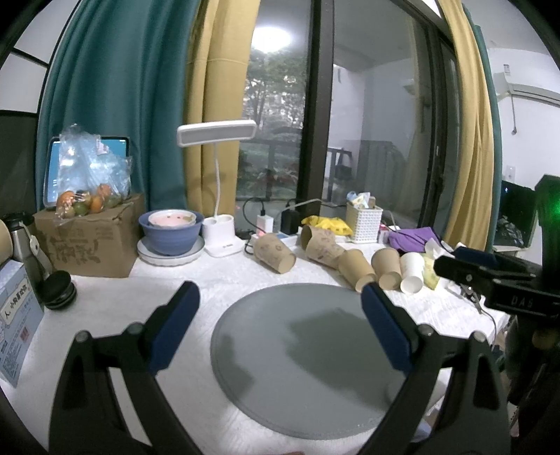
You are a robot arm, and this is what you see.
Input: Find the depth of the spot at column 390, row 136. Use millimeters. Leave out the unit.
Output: 863
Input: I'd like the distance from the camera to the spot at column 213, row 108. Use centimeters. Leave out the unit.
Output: 44.6
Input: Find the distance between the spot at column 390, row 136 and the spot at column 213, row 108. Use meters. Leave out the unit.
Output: 0.823
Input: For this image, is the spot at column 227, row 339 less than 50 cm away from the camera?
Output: yes
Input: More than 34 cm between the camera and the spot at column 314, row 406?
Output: no
